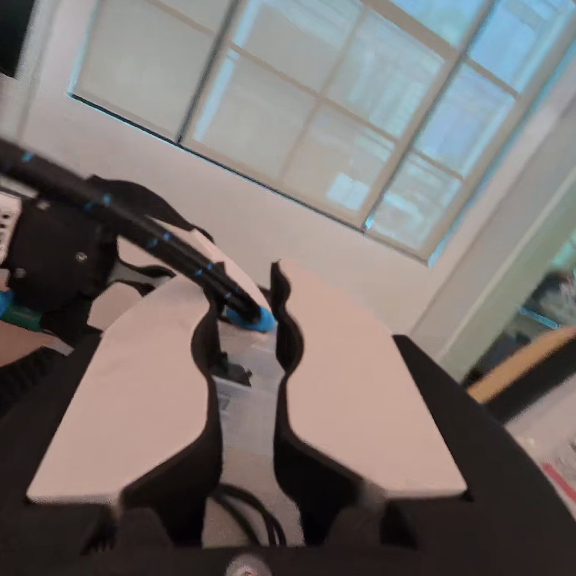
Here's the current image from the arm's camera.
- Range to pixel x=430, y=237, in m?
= 3.58
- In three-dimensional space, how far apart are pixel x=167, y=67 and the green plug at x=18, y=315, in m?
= 2.84
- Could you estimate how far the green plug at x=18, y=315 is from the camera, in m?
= 0.21
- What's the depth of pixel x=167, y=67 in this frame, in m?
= 2.60
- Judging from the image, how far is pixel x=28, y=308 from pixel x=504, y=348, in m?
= 4.03
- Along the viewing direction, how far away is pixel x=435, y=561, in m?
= 0.05
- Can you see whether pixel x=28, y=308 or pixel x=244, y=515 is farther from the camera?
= pixel x=244, y=515
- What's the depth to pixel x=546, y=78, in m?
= 3.26
